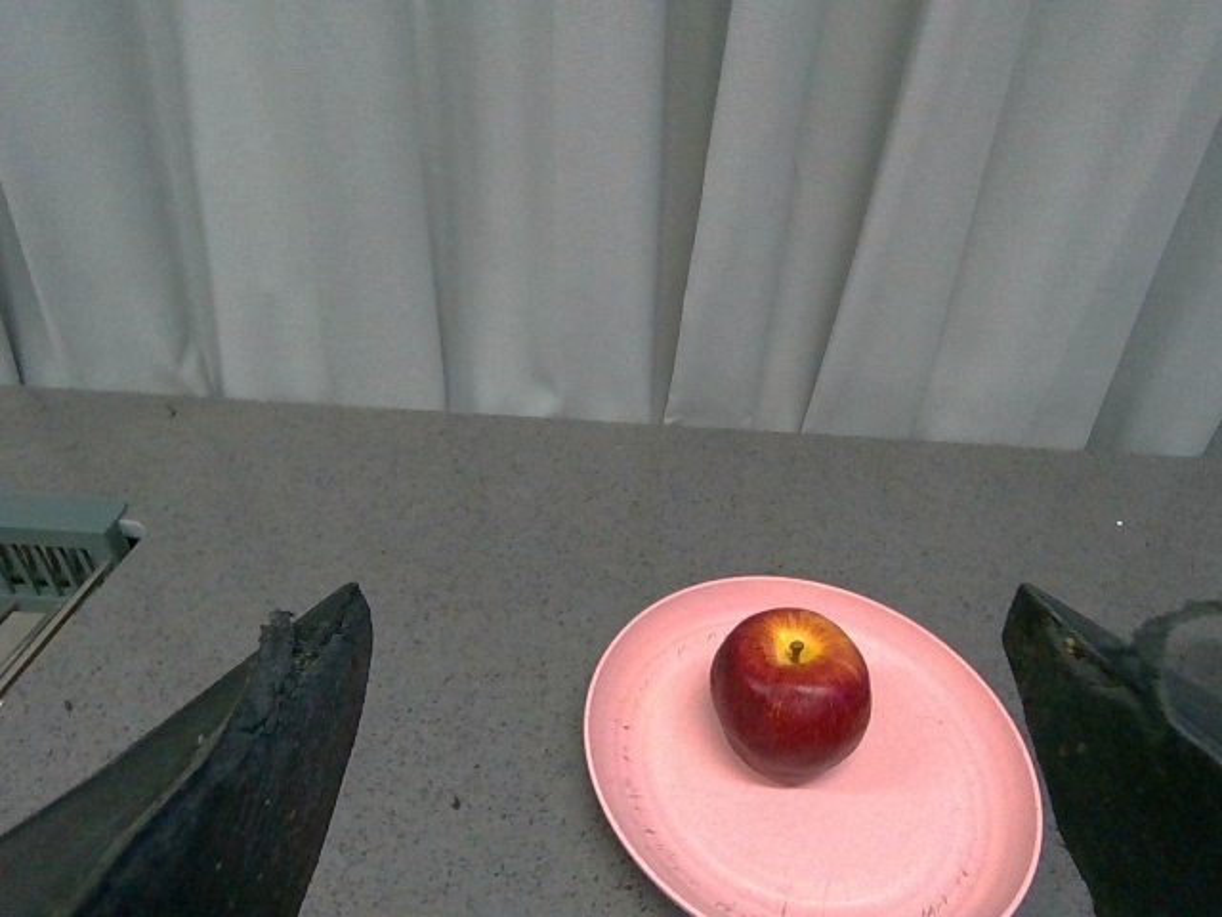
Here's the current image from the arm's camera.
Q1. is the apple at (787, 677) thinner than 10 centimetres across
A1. yes

